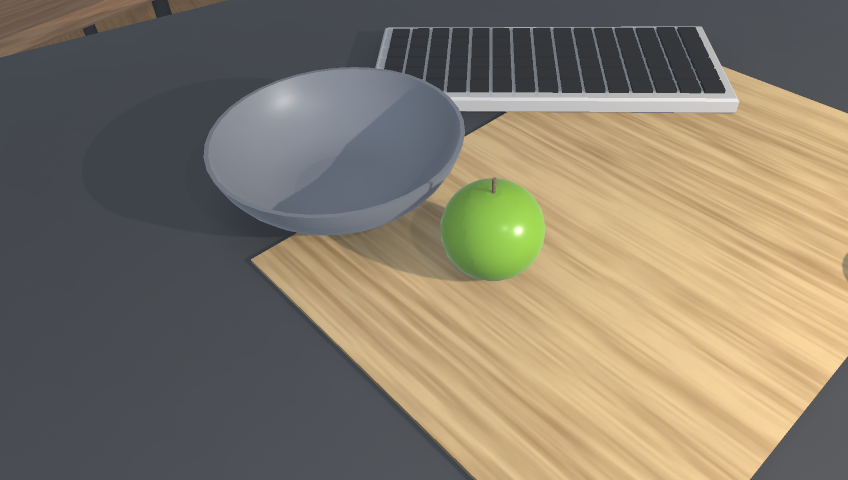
### Pixel (651, 74) to the keyboard at (565, 68), how far? Give it in centimeters. Leave out the unit.
7.1

### Pixel (302, 364) and pixel (206, 387): distance? Give it in centimeters. Leave out the unit.
5.4

### Depth-wise, which is further back, the keyboard at (565, 68) or pixel (493, 223)?
keyboard at (565, 68)

### Camera distance of the bowl at (335, 149)? Give it in centimeters. Leave out the unit.
51.8

### Depth estimate for pixel (187, 391), please. Give it in centimeters. Leave out the unit.
37.0

### Would you say pixel (651, 74) lies more than 30 cm from where the camera is? (Y/N)
Y

### Give the depth of pixel (297, 243) relative to the camera. Give it in centimeters. Leave out the unit.
44.9

### Say the depth of pixel (206, 387). Give it in centimeters. Leave out the unit.
37.1

